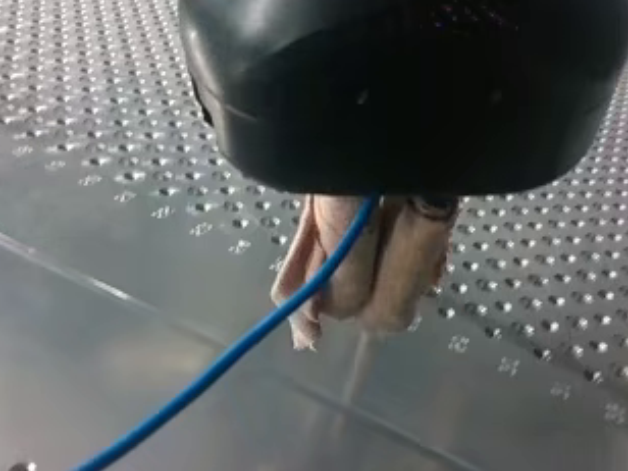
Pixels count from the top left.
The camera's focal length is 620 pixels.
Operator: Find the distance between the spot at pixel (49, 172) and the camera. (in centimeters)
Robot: 28.9 cm or so.
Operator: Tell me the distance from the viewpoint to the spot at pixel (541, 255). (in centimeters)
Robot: It's roughly 30.0 cm from the lens.
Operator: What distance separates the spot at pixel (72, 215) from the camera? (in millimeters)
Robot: Estimated at 265 mm.
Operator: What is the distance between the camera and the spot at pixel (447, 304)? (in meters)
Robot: It's 0.256 m away.
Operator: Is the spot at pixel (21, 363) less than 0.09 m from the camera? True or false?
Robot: false
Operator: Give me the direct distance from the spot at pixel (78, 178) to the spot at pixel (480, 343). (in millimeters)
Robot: My estimate is 193 mm.
